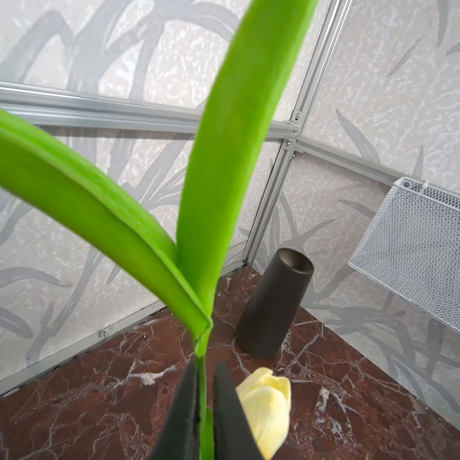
Between the yellow tulip at 263,390 and the dark cone-shaped vase at 265,321, how far is it? Answer in inches. Reply in plain English. The distance of the dark cone-shaped vase at 265,321 from the yellow tulip at 263,390 is about 15.4 inches.
Estimate the physical length of the dark cone-shaped vase at 265,321 from the picture. Answer in inches. Reply in plain English. Measured along its longest side, the dark cone-shaped vase at 265,321 is about 8.7 inches.
